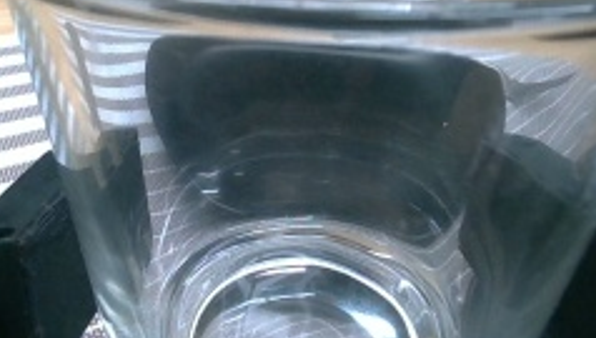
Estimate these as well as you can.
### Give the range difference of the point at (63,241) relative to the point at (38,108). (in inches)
-7.7

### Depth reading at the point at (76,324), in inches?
3.2

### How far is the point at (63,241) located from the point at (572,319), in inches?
2.9

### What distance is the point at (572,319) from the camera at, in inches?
3.3

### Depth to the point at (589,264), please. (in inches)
3.1

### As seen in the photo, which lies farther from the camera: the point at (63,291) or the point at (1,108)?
point at (1,108)

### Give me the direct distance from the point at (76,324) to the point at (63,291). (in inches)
0.3

